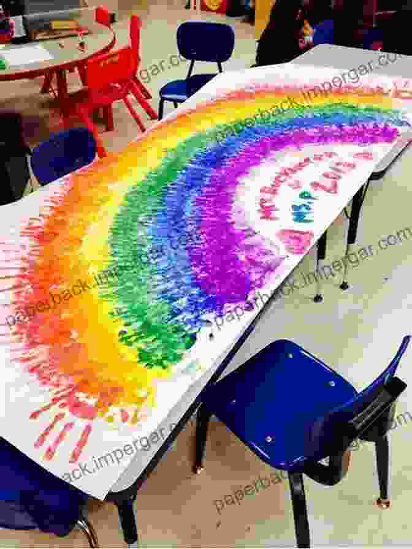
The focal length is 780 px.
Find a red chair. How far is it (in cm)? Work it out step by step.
Position in the image: (105, 91)
Edges: (87, 127), (129, 46)
Span in pixels = √((129 − 87)² + (127 − 46)²) = 91 px
Physical span ≈ 44.9 cm
Depth = focal length × physical span ÷ span in pixels = 780 × 44.9 ÷ 91 = 384.9 cm
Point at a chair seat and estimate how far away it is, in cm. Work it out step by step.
Position in the image: (278, 402)
Edges: (223, 422), (344, 379)
Span in pixels = √((344 − 223)² + (422 − 379)²) = 128 px
Physical span ≈ 34.9 cm
Depth = focal length × physical span ÷ span in pixels = 780 × 34.9 ÷ 128 = 212.7 cm
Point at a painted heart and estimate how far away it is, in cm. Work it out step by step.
Position in the image: (295, 240)
Edges: (276, 235), (311, 243)
Span in pixels = √((311 − 276)² + (243 − 235)²) = 36 px
Physical span ≈ 10.2 cm
Depth = focal length × physical span ÷ span in pixels = 780 × 10.2 ÷ 36 = 221.0 cm
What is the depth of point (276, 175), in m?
2.52
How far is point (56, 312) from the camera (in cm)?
201.8
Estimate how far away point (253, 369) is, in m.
2.20
